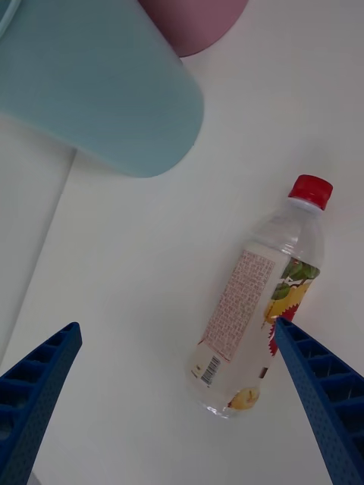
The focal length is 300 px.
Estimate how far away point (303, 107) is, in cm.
29.5
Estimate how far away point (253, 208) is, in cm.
30.7
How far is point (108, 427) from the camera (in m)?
0.378
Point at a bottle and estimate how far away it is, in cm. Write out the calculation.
Location: (258, 303)
Opposite edges: (208, 409), (321, 178)
Size in pixels = √((321 − 208)² + (409 − 178)²) = 257 px
True size ≈ 20.8 cm
Distance from the camera = focal length × true size / size in pixels = 300 × 20.8 / 257 = 24.3 cm
